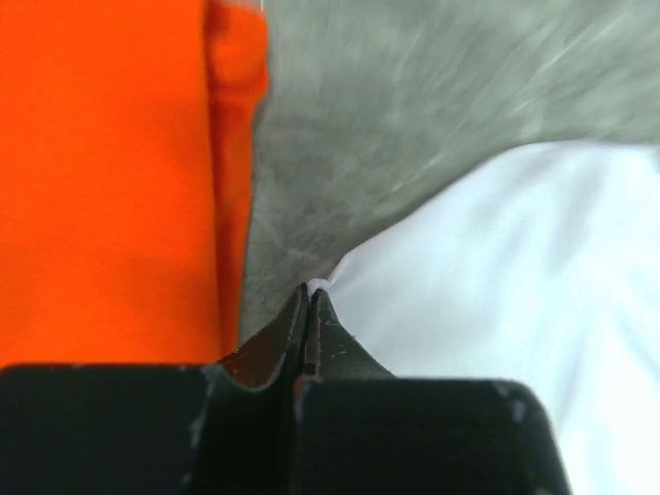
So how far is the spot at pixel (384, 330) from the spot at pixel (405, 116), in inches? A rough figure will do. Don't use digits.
four inches
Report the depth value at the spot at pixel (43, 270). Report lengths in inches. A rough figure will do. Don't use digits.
five inches
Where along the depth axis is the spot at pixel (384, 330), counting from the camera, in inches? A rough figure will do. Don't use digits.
seven inches
